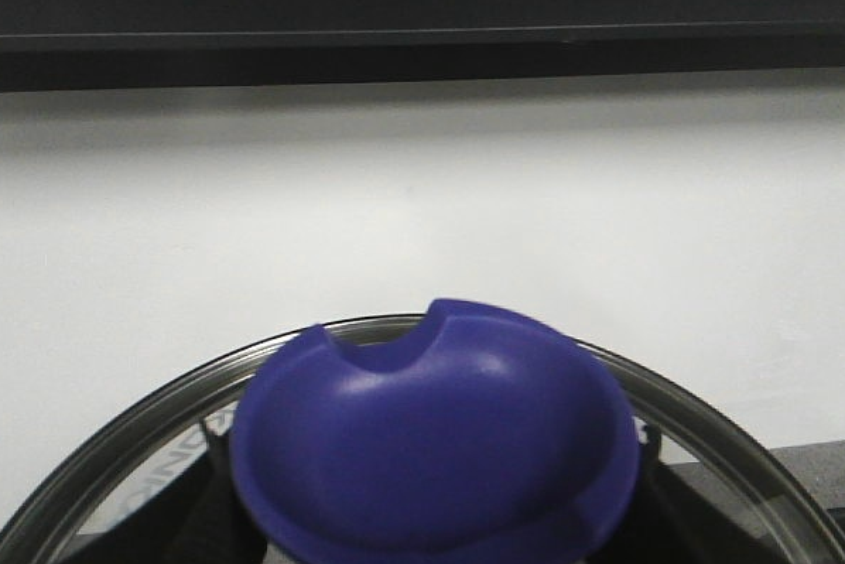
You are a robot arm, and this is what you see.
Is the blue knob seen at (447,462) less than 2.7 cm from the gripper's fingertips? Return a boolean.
true
